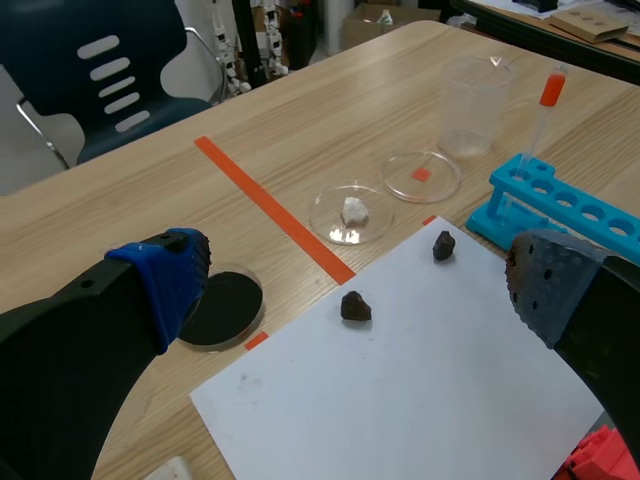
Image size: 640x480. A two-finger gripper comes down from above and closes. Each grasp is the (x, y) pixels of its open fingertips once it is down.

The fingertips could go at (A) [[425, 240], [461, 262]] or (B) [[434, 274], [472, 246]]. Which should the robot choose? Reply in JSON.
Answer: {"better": "A", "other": "slips"}

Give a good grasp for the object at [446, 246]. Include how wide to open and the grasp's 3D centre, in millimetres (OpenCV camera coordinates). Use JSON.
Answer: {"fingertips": [[422, 246], [463, 256]], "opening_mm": 39, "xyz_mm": [116, 4, 382]}

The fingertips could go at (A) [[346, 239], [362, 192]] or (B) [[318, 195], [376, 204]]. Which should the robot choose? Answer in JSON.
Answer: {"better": "A", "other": "slips"}

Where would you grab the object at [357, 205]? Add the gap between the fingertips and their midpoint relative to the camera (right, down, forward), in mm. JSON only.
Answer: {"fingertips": [[332, 214], [376, 213]], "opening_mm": 48, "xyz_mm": [34, -36, 427]}

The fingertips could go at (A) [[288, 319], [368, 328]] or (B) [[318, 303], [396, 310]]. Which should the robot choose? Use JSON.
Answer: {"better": "B", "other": "slips"}

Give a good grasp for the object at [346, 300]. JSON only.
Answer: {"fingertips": [[330, 325], [376, 300]]}

